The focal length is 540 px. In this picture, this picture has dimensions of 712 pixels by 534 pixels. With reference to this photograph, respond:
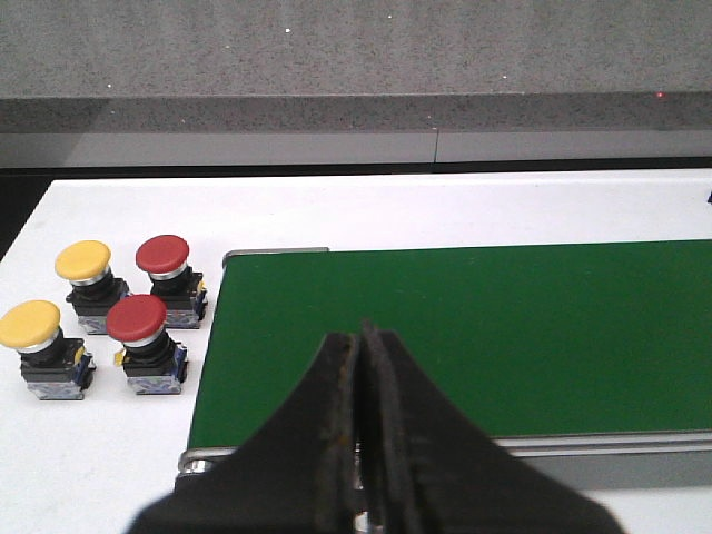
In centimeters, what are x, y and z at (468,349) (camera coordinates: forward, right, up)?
(33.8, 6.9, -6.7)

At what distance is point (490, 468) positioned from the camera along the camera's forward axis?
67 mm

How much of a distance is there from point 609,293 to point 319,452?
0.34m

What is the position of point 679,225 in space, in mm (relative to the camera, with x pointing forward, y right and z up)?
(516, 302, 16)

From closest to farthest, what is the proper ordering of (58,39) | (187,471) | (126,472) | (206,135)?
1. (187,471)
2. (126,472)
3. (206,135)
4. (58,39)

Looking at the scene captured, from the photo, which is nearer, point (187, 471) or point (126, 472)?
point (187, 471)

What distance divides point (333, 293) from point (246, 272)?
66 mm

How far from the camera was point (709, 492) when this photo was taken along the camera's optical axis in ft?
1.11

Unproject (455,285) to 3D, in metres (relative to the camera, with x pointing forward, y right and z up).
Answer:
(0.377, 0.068, -0.030)

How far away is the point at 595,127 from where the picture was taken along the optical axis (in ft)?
1.80

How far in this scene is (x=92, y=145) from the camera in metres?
0.57

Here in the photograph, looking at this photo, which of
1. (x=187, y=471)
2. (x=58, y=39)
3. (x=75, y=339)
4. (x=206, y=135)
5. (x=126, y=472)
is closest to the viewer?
(x=187, y=471)

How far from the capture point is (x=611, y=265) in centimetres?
38.7

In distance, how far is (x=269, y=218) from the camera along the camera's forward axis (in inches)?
21.08

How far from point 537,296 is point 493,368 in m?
0.07

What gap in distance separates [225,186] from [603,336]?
392 mm

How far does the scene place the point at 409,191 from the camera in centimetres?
56.3

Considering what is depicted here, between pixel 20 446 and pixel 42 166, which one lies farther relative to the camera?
pixel 42 166

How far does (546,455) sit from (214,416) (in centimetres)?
18.6

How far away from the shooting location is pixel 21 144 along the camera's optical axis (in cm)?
56.7

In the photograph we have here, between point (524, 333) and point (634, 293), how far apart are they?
86mm

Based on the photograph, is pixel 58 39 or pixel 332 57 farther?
pixel 58 39

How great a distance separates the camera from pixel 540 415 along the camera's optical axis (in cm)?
30.5
